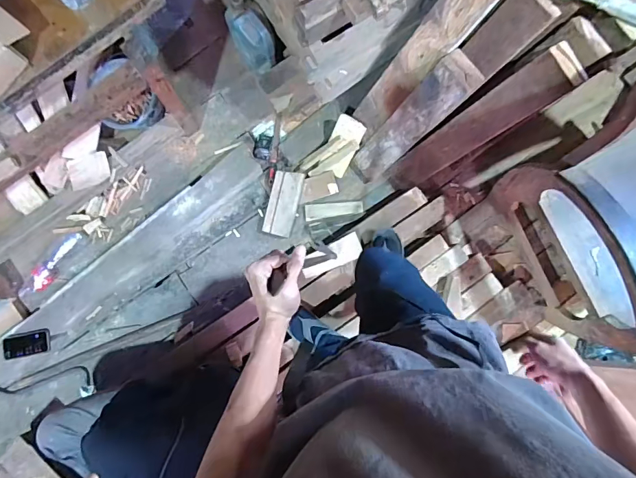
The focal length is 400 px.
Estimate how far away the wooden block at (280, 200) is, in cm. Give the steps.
Opposite edges: (292, 171), (275, 236)
True size ~ 24.9 cm
Size in pixels = sqrt((292 - 275)**2 + (236 - 171)**2) = 67 px
Depth = focal length * true size / size in pixels = 400 * 24.9 / 67 = 148.7 cm
